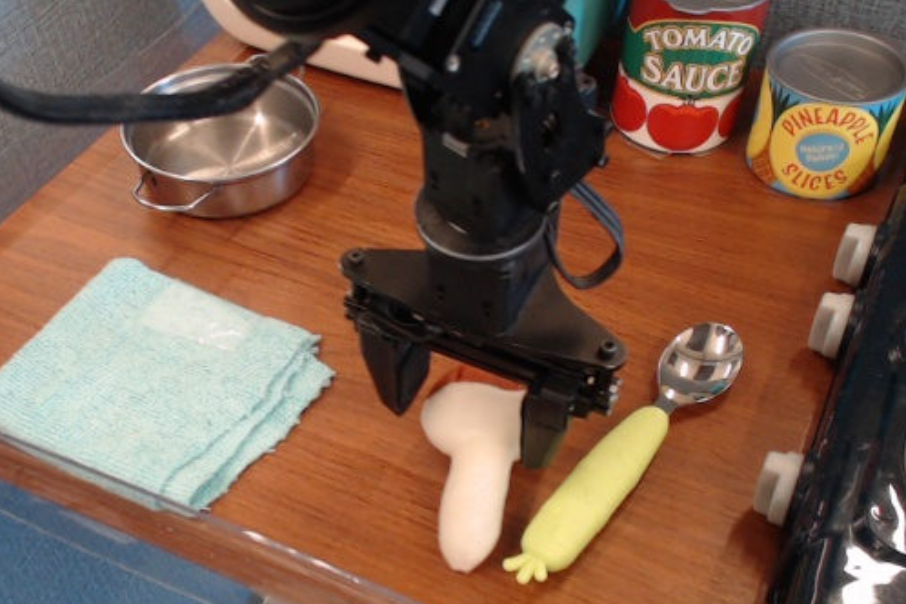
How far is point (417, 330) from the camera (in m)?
0.38
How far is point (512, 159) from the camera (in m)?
0.29
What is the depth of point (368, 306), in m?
0.38
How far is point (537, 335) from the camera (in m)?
0.35
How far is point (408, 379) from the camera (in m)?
0.41
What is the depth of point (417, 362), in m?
0.41
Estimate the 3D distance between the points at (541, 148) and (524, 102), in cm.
2.2
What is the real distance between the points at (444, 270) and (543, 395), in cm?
5.5
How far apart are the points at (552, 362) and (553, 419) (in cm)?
1.9
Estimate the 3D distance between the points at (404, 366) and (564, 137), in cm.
13.1
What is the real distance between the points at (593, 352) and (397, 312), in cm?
7.3
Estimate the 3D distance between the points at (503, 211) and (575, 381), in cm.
7.6
